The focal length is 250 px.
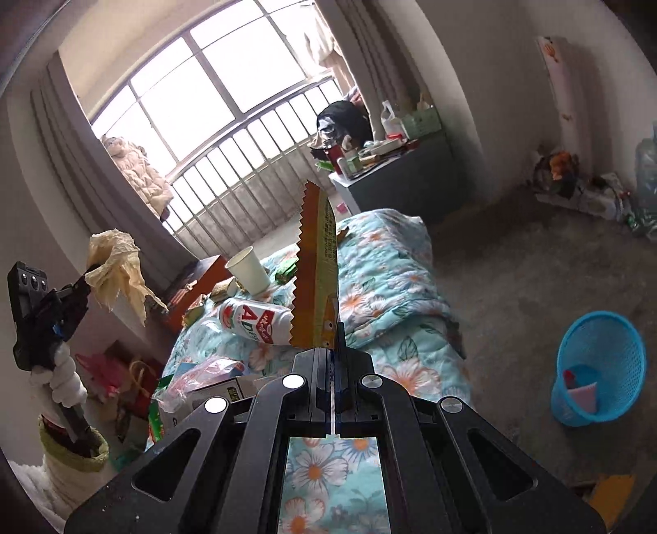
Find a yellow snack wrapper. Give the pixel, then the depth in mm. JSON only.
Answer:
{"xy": [314, 267], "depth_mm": 102}

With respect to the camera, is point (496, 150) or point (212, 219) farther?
point (212, 219)

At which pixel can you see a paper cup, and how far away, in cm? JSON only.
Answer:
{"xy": [249, 271], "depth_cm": 48.5}

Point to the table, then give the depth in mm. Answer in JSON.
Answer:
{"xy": [394, 263], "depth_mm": 381}

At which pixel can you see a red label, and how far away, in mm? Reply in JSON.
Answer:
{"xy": [265, 326], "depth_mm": 339}

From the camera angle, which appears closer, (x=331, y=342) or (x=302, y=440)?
(x=331, y=342)

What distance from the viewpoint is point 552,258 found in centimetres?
69.8

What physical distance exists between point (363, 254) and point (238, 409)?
1.211 feet

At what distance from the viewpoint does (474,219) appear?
1.085m

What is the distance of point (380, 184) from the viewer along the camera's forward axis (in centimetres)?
105.6

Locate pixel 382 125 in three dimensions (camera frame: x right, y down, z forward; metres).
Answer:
(0.251, -0.781, 1.187)

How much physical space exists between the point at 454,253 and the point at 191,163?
2252 millimetres

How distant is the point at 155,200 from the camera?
62.46 inches

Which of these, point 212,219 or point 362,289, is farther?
point 212,219

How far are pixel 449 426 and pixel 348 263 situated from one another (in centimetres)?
37.6

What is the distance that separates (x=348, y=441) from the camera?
0.709 feet

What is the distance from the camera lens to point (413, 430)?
57 millimetres

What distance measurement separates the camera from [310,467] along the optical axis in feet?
0.678

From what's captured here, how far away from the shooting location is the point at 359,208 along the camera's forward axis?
1093mm

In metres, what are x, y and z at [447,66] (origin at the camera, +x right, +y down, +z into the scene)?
(0.493, -0.903, 0.759)

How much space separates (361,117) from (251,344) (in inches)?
58.59

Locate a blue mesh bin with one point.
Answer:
[596,366]
